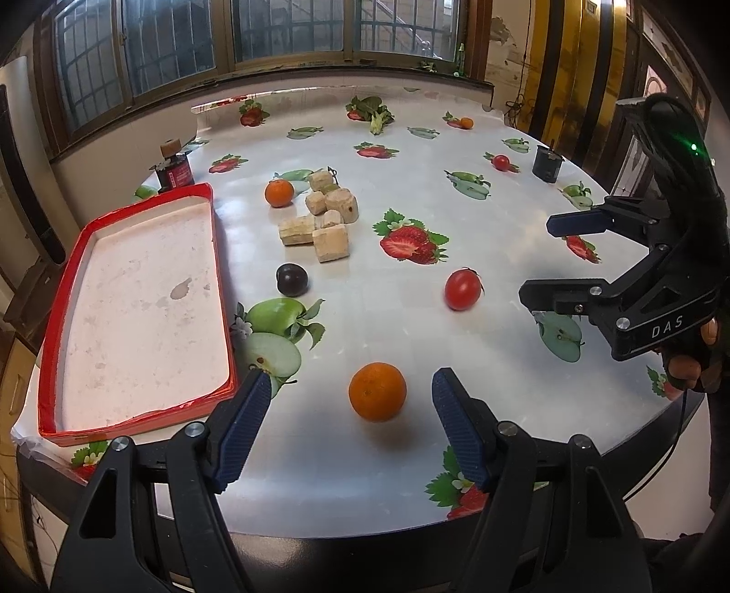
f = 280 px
### How wide should I open the fingers to get around the tiny orange at <376, 390>?
1: 11 centimetres
2: 2 centimetres
3: 6 centimetres
4: 3 centimetres
4

### Give the depth of the red-rimmed tray relative to the camera.
1: 6 centimetres
2: 3 centimetres
3: 10 centimetres
4: 18 centimetres
4

